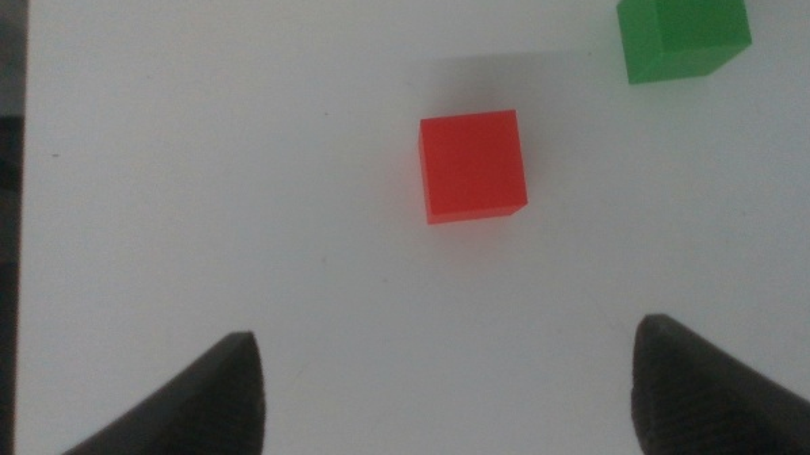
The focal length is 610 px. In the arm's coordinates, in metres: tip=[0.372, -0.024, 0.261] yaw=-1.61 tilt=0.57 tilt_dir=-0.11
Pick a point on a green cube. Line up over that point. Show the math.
Green cube: at (684, 22)
Spot straight below the gripper: (430, 340)
Gap right in the picture ≈ 0.138 m
Gap up in the picture ≈ 0.159 m
Picture right, in the arm's axes = (cos(yaw), sin(yaw)) = (cos(-1.61), sin(-1.61)) = (-0.039, -0.999)
Picture up, in the arm's axes = (-sin(yaw), cos(yaw)) = (0.999, -0.039)
Move = gap right × picture right + gap up × picture up = 0.138 × (-0.039, -0.999) + 0.159 × (0.999, -0.039) = (0.153, -0.144) m
Goal = tip + move = (0.372, -0.024) + (0.153, -0.144) = (0.525, -0.168) m
Length of the move = √(0.153² + (-0.144)²) = 0.210 m
Lined up before the move (within 0.02 m)? 0.210 ≥ 0.02, so no
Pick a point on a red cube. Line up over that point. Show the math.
Red cube: at (472, 167)
Spot straight below the gripper: (430, 340)
Gap right in the picture ≈ 0.023 m
Gap up in the picture ≈ 0.085 m
Picture right, in the arm's axes = (cos(yaw), sin(yaw)) = (cos(-1.61), sin(-1.61)) = (-0.039, -0.999)
Picture up, in the arm's axes = (-sin(yaw), cos(yaw)) = (0.999, -0.039)
Move = gap right × picture right + gap up × picture up = 0.023 × (-0.039, -0.999) + 0.085 × (0.999, -0.039) = (0.084, -0.026) m
Goal = tip + move = (0.372, -0.024) + (0.084, -0.026) = (0.456, -0.050) m
Length of the move = √(0.084² + (-0.026)²) = 0.088 m
Lined up before the move (within 0.02 m)? 0.088 ≥ 0.02, so no
